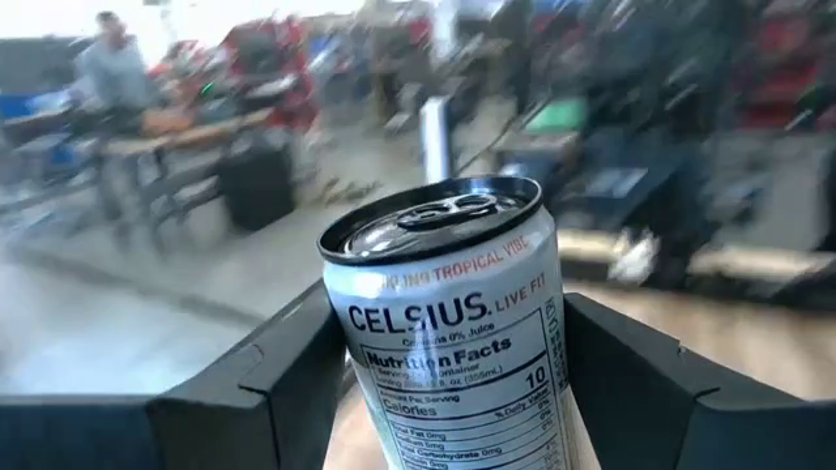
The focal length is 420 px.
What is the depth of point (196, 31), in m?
3.861
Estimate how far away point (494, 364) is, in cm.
8.5
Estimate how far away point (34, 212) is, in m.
3.678
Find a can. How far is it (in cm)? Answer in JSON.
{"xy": [442, 276], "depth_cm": 8.0}
